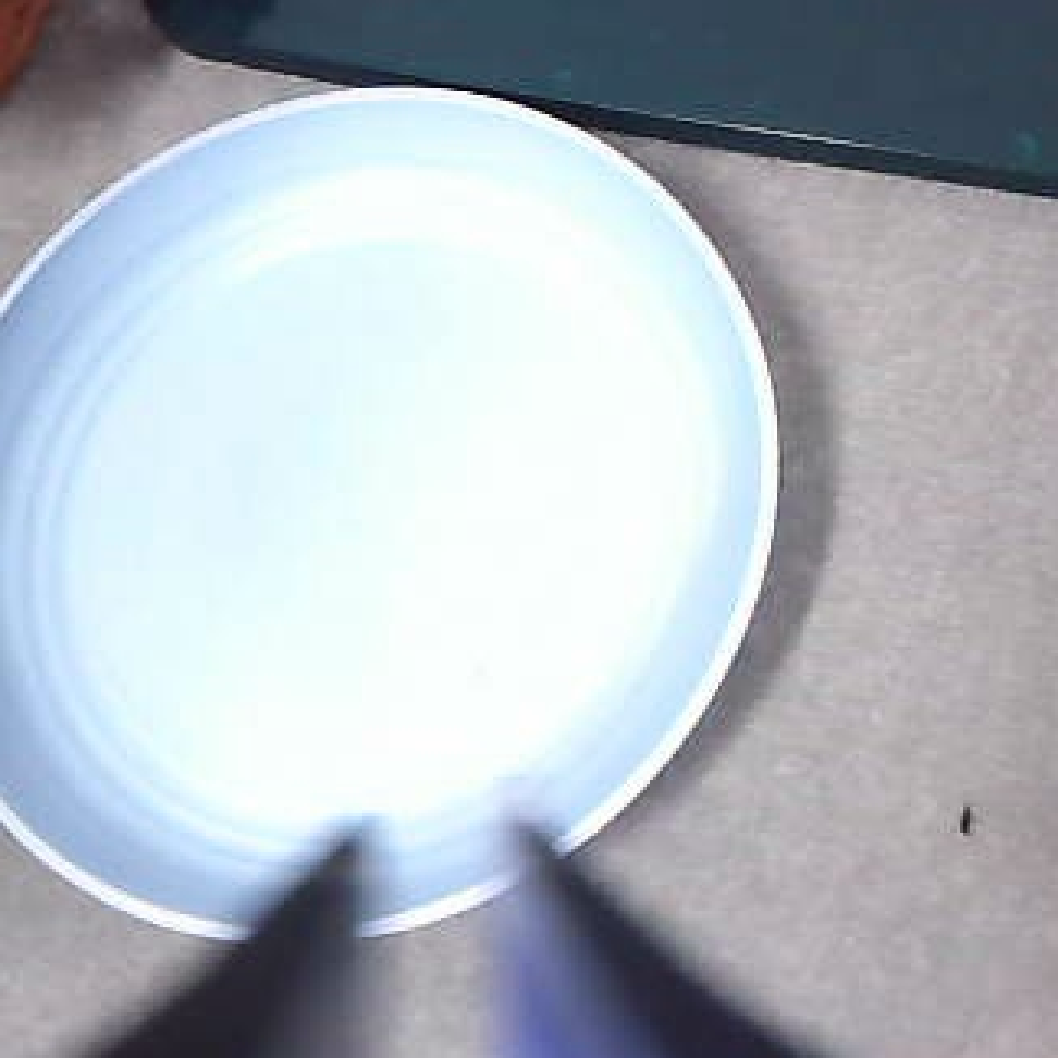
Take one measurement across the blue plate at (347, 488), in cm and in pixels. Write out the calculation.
Physical span ≈ 17.3 cm
Opposite edges: (344, 93), (344, 824)
Span in pixels = 824 − 93 = 731 px
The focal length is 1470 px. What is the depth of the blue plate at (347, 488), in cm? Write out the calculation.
Distance = focal length × physical span ÷ span in pixels = 1470 × 17.3 ÷ 731 = 34.8 cm
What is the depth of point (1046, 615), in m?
0.302
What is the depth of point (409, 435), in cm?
35.1
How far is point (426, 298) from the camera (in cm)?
36.1
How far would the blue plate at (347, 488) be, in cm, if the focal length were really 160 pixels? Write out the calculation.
Distance = focal length × physical span ÷ span in pixels = 160 × 17.3 ÷ 731 = 3.8 cm
